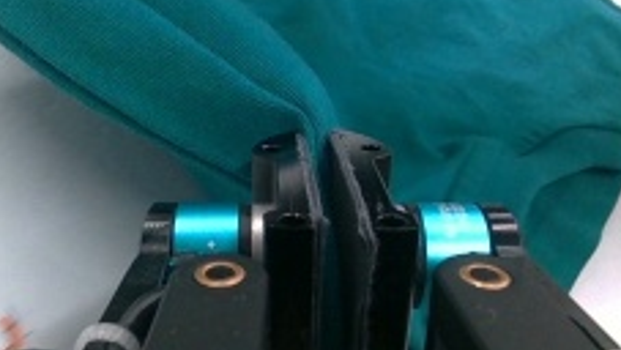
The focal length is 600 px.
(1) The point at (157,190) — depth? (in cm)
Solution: The camera is 17.8 centimeters from the point at (157,190).
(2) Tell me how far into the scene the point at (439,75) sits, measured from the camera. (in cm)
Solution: Looks like 25.2 centimeters.
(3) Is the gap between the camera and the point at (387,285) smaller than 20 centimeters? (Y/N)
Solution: Y
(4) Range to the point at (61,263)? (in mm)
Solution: That's 153 millimeters.
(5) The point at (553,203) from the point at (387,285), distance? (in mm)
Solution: About 171 millimeters.
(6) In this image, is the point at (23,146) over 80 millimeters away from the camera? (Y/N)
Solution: Y
